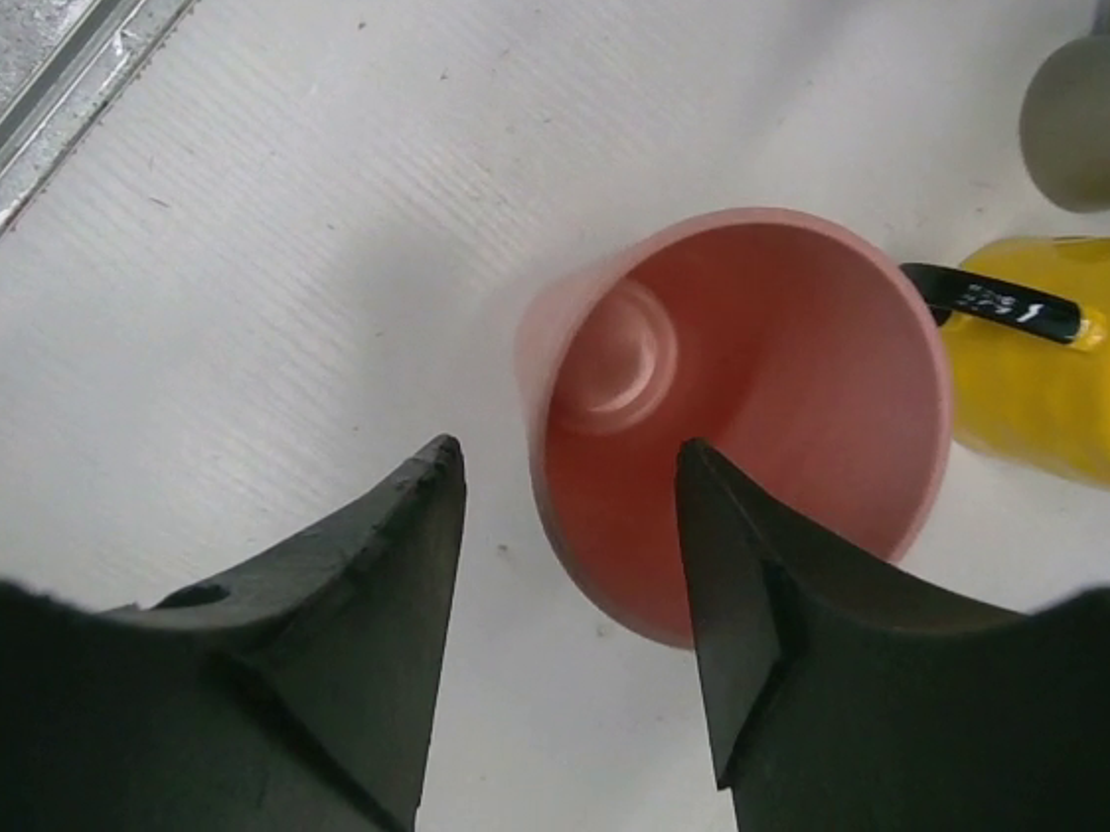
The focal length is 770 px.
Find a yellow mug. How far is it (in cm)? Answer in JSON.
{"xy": [1077, 336], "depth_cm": 22.5}
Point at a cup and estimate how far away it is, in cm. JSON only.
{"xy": [761, 332], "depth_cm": 21.5}
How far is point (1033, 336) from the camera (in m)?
0.242
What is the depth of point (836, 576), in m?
0.082
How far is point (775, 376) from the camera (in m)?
0.213
